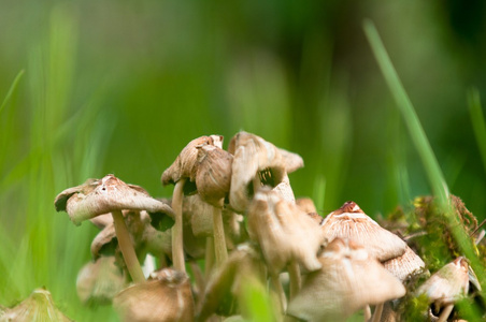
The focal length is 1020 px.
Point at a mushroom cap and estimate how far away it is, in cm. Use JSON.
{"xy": [106, 200], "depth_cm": 28.1}
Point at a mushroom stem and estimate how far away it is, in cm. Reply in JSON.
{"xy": [177, 227], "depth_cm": 30.7}
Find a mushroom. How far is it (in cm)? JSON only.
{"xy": [180, 181], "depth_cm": 30.3}
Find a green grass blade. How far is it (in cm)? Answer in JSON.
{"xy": [409, 115], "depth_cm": 33.0}
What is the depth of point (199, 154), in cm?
29.0
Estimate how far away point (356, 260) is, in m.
0.269
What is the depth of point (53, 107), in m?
0.379
